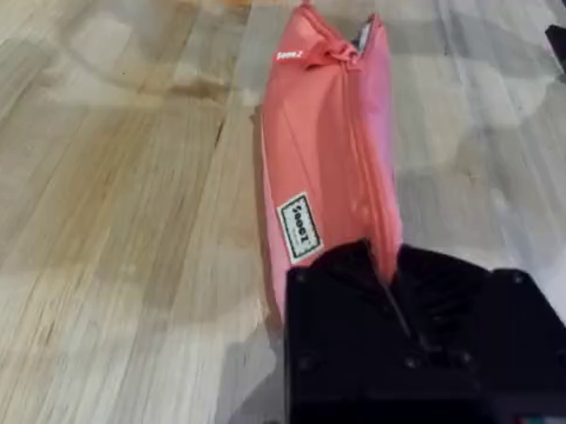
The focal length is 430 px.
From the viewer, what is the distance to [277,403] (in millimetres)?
219

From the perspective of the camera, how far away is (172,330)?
227 millimetres

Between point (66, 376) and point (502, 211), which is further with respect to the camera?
point (502, 211)

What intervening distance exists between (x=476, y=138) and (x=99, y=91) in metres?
0.324

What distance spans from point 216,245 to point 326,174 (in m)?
0.083

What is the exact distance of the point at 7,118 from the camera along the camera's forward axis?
281mm

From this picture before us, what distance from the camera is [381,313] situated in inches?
4.82

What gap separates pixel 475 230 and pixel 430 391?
0.265m

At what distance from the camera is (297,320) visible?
0.396 ft

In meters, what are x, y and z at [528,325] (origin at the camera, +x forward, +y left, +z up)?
(0.113, -0.064, -0.030)

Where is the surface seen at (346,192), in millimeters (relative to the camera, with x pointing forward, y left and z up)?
(218, -32, 10)

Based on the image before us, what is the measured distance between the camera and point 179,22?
15.29 inches

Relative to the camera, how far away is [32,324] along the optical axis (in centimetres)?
21.1

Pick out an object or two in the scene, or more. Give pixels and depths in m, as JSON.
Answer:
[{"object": "bag", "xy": [326, 152], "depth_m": 0.234}]

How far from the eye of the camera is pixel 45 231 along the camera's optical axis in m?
0.241

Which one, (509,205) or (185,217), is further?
(509,205)

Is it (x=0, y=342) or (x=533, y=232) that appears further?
(x=533, y=232)

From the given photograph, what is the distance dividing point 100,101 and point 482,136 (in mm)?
331
